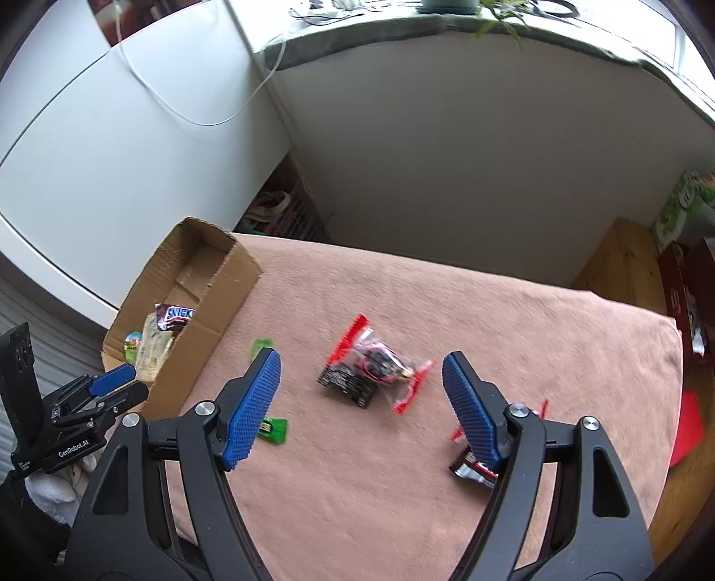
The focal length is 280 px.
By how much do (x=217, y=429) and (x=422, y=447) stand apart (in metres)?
0.191

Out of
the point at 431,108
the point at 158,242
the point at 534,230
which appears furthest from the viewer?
the point at 534,230

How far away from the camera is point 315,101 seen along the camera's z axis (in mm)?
562

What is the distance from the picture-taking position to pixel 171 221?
0.435 meters

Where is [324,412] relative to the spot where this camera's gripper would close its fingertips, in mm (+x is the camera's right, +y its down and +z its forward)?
(-33, 84, 105)

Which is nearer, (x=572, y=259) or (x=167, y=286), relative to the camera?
(x=167, y=286)

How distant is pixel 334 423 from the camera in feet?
0.745

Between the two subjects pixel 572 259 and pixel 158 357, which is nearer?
pixel 158 357

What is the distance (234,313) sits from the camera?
308mm

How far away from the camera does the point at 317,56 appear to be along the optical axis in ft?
1.451

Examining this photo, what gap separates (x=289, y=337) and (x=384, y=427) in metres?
0.134

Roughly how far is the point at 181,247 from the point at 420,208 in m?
0.653

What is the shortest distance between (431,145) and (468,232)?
1.076 ft

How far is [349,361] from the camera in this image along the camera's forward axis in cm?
22.9

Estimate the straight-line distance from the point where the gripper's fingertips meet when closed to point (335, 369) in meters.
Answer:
0.124

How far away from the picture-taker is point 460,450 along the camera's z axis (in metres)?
0.190

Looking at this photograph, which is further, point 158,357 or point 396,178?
point 396,178

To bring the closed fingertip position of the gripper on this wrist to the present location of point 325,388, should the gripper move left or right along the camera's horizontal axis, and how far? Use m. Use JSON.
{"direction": "left", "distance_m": 0.033}

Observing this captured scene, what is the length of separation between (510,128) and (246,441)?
2.135 ft

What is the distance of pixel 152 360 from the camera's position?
25.5 cm

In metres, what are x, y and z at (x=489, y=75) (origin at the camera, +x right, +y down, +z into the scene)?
(0.250, -0.397, 0.374)

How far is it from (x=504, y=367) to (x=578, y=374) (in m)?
0.081

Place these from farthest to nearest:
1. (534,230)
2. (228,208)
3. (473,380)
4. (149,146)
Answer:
(534,230) > (228,208) > (149,146) > (473,380)

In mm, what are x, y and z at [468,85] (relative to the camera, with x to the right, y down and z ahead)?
(217, -391, 411)

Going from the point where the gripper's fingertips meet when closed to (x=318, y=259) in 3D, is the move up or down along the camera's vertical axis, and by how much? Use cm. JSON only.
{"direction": "up", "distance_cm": 6.3}

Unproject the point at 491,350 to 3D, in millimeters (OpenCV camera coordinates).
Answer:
(120, 61, 225)

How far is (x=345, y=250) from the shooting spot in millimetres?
325
